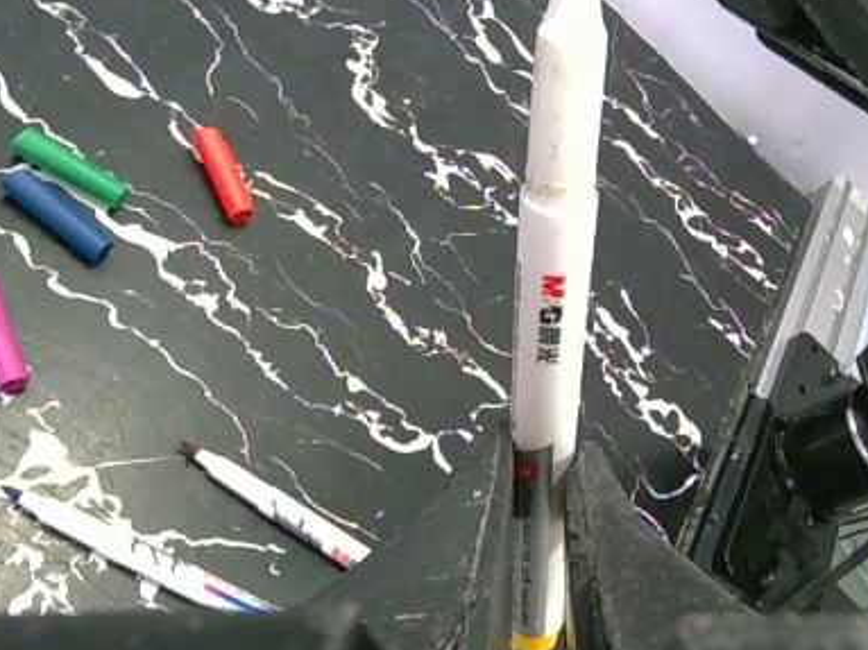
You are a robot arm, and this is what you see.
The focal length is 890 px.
Say right or left: where is the red cap at pixel (x=216, y=157) relative to the gripper jaws in the photo? -> left
Would a leftward move of the gripper carry it away from the green cap at pixel (x=35, y=146)? -> no
Is your hand currently to the right of the blue cap at pixel (x=35, y=195)? -> yes
After a forward step of 30 cm, would the gripper's fingertips sit beyond the green cap at pixel (x=35, y=146)? -> yes
